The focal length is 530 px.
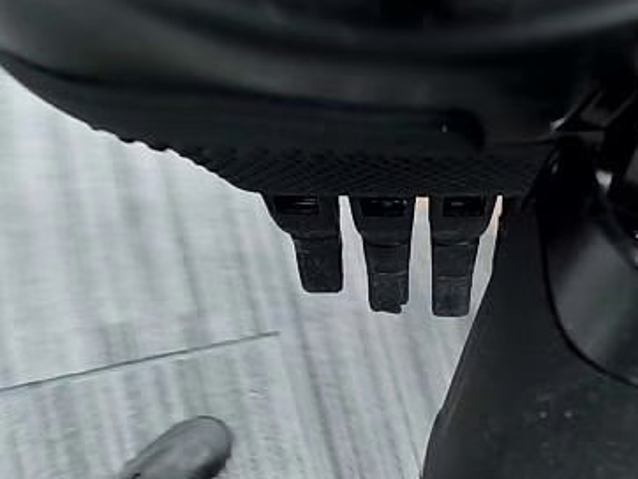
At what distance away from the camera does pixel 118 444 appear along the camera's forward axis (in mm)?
569

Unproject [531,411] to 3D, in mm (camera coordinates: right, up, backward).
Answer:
(25, -20, -58)

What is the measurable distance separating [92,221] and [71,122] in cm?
11.4

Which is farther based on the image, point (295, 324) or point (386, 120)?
point (295, 324)

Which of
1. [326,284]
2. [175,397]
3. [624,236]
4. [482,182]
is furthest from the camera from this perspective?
[175,397]

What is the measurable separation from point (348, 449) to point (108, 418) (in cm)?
24.2

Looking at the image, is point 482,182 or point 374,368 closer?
point 482,182

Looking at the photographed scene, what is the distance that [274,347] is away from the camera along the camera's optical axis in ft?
2.03

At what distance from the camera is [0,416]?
56.5cm

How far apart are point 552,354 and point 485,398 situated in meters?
0.01

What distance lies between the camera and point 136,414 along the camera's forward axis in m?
0.58

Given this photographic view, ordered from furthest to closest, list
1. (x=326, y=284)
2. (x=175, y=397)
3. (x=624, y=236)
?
(x=175, y=397)
(x=326, y=284)
(x=624, y=236)

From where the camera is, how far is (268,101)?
6.0 centimetres

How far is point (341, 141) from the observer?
6.6cm

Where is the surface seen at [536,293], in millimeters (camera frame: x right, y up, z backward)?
(24, -6, -57)

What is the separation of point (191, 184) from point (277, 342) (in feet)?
0.68

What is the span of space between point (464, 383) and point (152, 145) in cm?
5.1

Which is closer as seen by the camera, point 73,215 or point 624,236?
point 624,236

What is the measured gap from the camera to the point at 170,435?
57.1cm

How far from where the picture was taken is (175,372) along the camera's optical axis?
23.55 inches

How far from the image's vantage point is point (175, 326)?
61.4 cm

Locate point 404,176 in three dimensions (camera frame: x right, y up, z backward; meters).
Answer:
(0.014, 0.010, -0.089)

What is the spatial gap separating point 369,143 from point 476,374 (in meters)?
0.03
